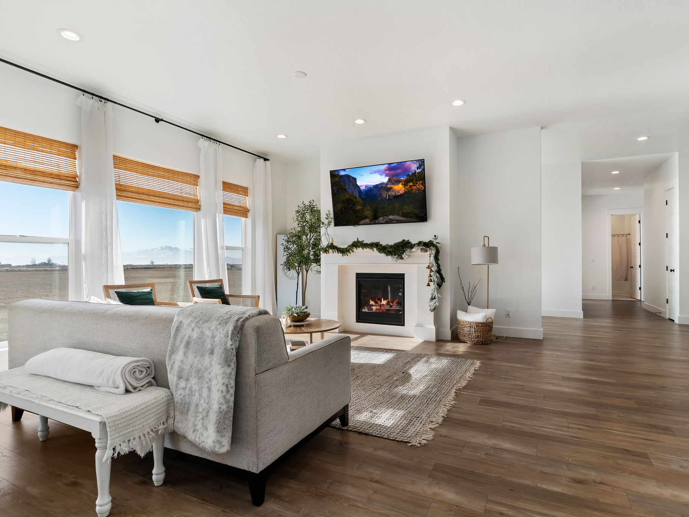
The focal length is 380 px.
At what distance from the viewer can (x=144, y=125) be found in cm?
469

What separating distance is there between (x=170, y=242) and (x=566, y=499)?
5.02 metres

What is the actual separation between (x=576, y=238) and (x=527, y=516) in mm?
6512

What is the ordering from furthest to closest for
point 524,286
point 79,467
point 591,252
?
point 591,252 → point 524,286 → point 79,467

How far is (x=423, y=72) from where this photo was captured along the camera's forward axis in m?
3.56

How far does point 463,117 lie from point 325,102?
1.75m

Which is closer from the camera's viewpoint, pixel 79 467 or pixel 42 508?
pixel 42 508

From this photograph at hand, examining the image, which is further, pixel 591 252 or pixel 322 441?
pixel 591 252

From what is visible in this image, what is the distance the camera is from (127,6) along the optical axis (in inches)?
106

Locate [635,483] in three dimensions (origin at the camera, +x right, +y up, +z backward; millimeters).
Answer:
(1383, -1067, -1744)

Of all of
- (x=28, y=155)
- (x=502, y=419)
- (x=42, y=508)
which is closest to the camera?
(x=42, y=508)

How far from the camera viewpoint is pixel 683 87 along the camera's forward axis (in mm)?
3763

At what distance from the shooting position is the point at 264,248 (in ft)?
21.1

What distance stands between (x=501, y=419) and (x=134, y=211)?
15.0 feet

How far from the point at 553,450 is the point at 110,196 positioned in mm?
4582

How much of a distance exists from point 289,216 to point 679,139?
6.29m

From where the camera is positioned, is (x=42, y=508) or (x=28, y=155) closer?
(x=42, y=508)

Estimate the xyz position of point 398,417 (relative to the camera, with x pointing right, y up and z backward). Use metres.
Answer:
(0.37, -1.08, -2.54)

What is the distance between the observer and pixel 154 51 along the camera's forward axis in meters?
3.28

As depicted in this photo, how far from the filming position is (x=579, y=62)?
131 inches

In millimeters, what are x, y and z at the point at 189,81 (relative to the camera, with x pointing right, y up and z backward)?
(-1553, 1775, -3844)

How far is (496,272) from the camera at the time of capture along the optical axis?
5.26 meters

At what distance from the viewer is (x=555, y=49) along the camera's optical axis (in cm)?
312
